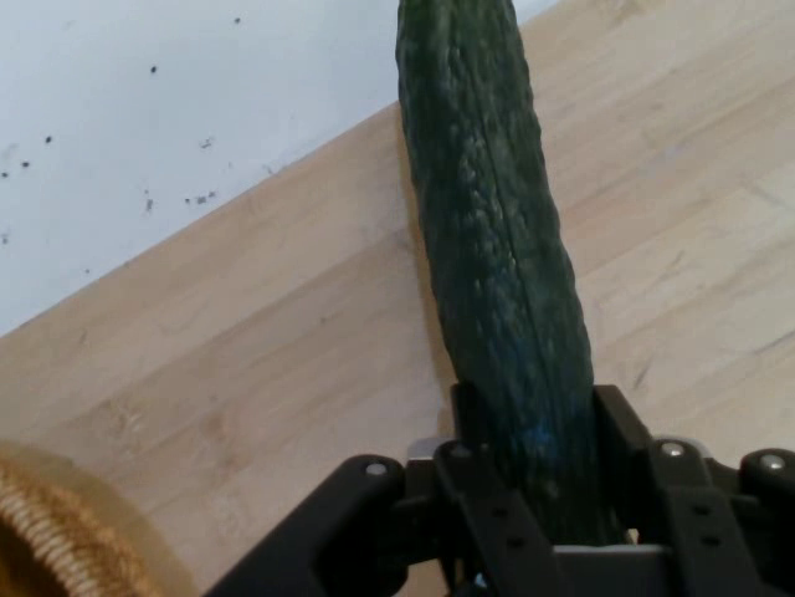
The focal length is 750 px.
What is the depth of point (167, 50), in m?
0.330
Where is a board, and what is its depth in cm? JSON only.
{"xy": [247, 361], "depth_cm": 27.8}
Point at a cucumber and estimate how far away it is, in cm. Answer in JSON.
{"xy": [497, 248], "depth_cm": 17.2}
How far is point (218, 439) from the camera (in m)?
0.274
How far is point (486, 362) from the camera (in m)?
0.171
